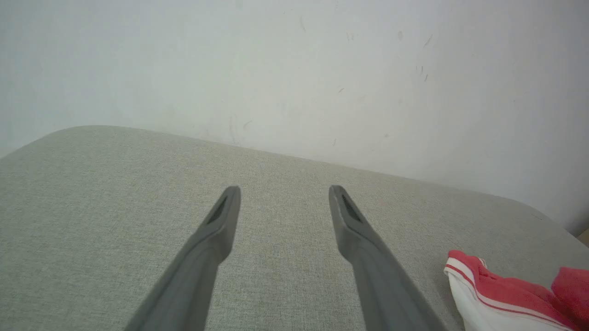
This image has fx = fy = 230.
Prompt: distance from camera to point (49, 197) (inches)?
Response: 9.5

Prompt: i need the depth for the garment at (497, 290)
Give it in inches.
Response: 8.7

Prompt: Is the camera closer to point (325, 242) than to point (227, 137)?
Response: yep

Prompt: I'd like the distance from the camera to point (371, 195). Give it in inches.
Response: 14.7

Prompt: Compare point (306, 184) with point (274, 118): which one is closer to the camera?
Response: point (306, 184)

Prompt: Camera-to-point (76, 32) range (inches)?
Response: 18.0

